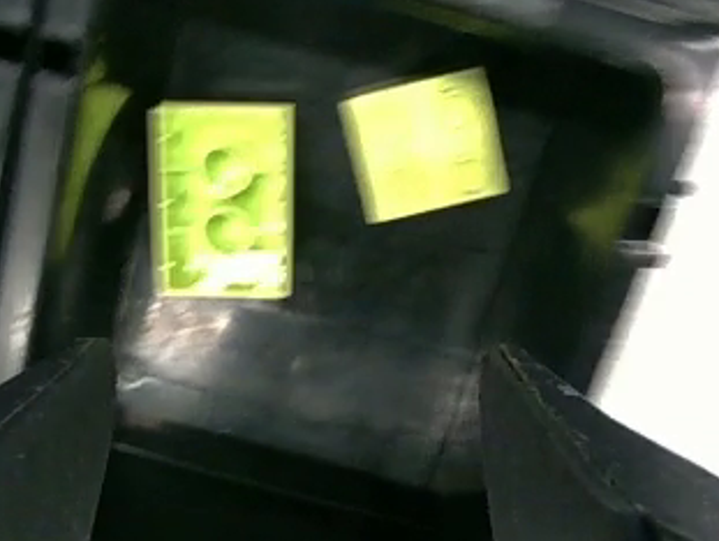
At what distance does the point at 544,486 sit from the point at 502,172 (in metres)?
0.14

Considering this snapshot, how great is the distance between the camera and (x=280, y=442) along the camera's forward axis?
262 mm

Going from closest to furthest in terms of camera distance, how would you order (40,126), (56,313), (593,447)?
(593,447) < (40,126) < (56,313)

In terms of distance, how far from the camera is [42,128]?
0.523ft

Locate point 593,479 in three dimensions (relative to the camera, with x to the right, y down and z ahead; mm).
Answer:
(23, 21, 90)

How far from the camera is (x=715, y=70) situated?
0.514 feet

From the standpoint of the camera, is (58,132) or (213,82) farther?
(213,82)

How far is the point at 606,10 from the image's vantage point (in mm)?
154

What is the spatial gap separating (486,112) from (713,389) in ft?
0.34

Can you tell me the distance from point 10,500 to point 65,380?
0.02 meters

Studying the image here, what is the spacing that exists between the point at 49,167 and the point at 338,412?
124 millimetres

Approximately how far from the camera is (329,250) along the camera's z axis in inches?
9.66

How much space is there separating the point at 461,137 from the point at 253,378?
3.63 inches

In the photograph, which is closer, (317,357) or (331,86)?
(331,86)

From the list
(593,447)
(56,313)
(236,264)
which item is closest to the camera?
(593,447)

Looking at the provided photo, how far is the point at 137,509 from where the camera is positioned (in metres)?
0.24

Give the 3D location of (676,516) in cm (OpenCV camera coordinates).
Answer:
(2.7, 2.1, 7.9)

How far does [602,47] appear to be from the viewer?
15.6cm

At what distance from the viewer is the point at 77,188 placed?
0.17 m

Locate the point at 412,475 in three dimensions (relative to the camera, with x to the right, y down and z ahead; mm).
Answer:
(15, 59, 264)

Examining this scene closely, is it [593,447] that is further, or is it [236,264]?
[236,264]

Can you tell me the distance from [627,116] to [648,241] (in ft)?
0.09

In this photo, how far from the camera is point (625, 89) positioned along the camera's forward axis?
178 millimetres
